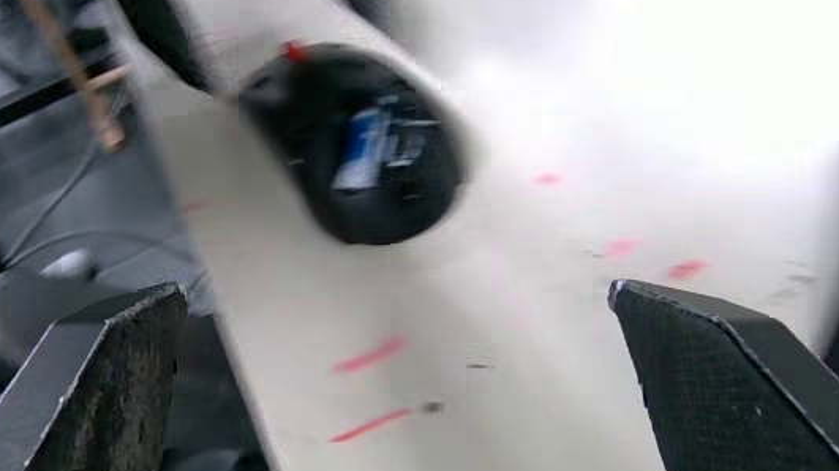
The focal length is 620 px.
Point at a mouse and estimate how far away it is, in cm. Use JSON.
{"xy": [368, 147], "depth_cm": 20.7}
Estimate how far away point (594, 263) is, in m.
0.198
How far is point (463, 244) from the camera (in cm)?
21.7
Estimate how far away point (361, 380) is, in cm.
18.9
